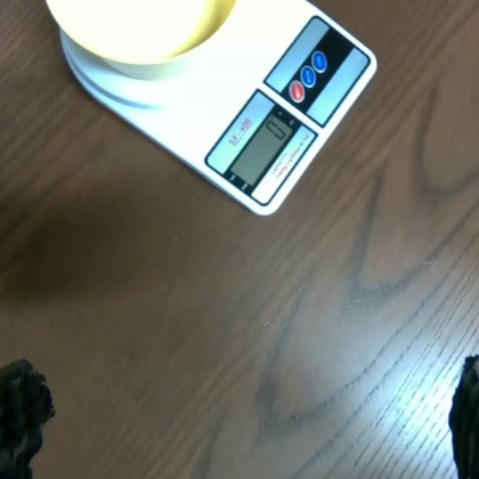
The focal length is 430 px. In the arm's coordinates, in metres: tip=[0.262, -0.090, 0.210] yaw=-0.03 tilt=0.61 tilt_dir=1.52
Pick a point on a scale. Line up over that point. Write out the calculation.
Scale: at (264, 127)
Going straight down, the gripper lands at: (246, 332)
Error right in the image ≈ 0.011 m
Error up in the image ≈ 0.146 m
Image right, in the arm's axes = (cos(yaw), sin(yaw)) = (cos(-0.03), sin(-0.03)) = (1.000, -0.030)
Image up, in the arm's axes = (-sin(yaw), cos(yaw)) = (0.030, 1.000)
Move = error right × image right + error up × image up = 0.011 × (1.000, -0.030) + 0.146 × (0.030, 1.000) = (0.015, 0.146) m
Target = tip + move = (0.262, -0.090) + (0.015, 0.146) = (0.277, 0.056) m
Distance to move = √(0.015² + 0.146²) = 0.147 m
Lined up before the move (within 0.02 m)? 0.147 ≥ 0.02, so no
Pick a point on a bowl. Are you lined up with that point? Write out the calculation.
Bowl: at (137, 33)
Going straight down, the gripper lands at: (246, 332)
Error right in the image ≈ -0.077 m
Error up in the image ≈ 0.201 m
Image right, in the arm's axes = (cos(yaw), sin(yaw)) = (cos(-0.03), sin(-0.03)) = (1.000, -0.030)
Image up, in the arm's axes = (-sin(yaw), cos(yaw)) = (0.030, 1.000)
Move = error right × image right + error up × image up = -0.077 × (1.000, -0.030) + 0.201 × (0.030, 1.000) = (-0.071, 0.203) m
Target = tip + move = (0.262, -0.090) + (-0.071, 0.203) = (0.191, 0.113) m
Distance to move = √((-0.071)² + 0.203²) = 0.215 m
Lined up (within 0.02 m)? 0.215 ≥ 0.02, so no
